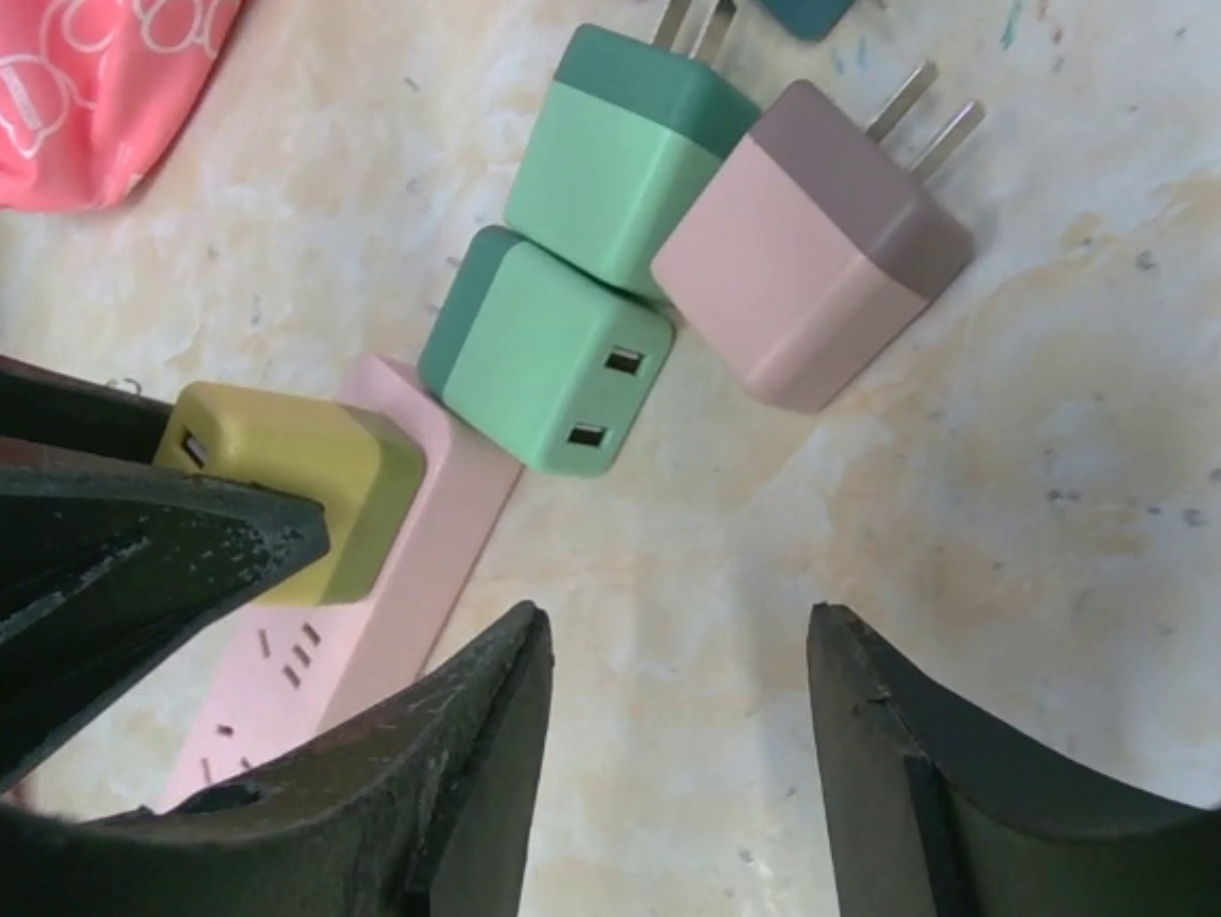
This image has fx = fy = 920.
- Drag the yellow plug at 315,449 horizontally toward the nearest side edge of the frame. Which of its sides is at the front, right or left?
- left
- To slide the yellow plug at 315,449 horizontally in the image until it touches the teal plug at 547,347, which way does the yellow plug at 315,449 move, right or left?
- right
